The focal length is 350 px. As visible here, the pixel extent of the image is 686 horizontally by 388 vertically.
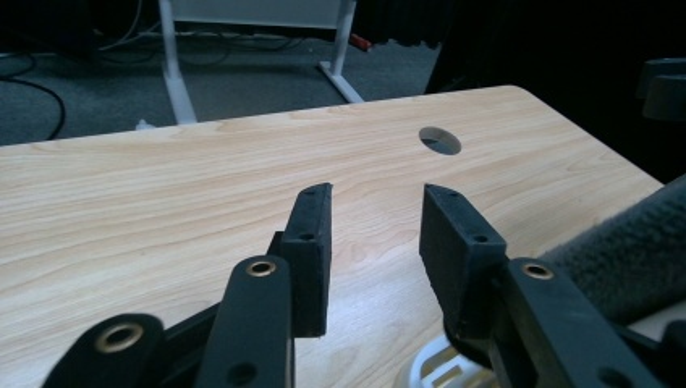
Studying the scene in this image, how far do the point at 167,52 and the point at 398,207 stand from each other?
135.4cm

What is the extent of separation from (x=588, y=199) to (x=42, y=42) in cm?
163.3

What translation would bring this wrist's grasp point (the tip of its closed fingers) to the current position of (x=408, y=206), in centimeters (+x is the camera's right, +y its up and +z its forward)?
(4.7, -0.8, 19.3)

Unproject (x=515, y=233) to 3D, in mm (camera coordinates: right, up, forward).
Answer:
(153, -35, 311)

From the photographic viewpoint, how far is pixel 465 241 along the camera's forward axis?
0.074 metres

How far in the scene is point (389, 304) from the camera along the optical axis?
0.769 feet

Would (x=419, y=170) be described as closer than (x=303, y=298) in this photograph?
No

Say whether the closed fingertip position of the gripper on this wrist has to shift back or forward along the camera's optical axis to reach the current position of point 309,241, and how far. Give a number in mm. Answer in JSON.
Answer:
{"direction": "back", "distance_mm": 37}

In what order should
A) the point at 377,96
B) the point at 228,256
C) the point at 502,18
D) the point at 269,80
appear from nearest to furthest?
the point at 228,256, the point at 502,18, the point at 269,80, the point at 377,96

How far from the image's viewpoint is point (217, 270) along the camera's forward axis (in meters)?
0.224

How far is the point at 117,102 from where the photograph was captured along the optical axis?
4.165 ft

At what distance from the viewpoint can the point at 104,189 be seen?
0.809ft

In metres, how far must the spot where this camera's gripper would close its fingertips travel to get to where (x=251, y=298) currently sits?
0.060

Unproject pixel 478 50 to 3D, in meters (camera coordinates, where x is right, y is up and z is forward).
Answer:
(0.514, 0.548, 1.333)

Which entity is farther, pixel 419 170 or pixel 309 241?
pixel 419 170

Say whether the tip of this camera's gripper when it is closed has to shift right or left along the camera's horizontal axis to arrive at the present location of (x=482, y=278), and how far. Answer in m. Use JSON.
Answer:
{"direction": "right", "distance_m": 0.020}

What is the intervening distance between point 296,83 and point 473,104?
4.243 ft

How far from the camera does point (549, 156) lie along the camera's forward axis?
41.9 cm

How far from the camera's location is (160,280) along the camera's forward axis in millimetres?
211

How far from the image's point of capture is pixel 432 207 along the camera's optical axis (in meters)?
0.095

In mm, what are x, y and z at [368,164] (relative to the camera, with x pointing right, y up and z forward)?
(23, 29, 332)

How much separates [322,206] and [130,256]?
0.183 meters

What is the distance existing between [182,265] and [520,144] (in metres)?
0.388

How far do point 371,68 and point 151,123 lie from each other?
3.975ft

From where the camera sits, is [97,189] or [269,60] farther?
[269,60]

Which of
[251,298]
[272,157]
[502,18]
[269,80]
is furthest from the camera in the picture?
[269,80]

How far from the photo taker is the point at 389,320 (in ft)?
0.743
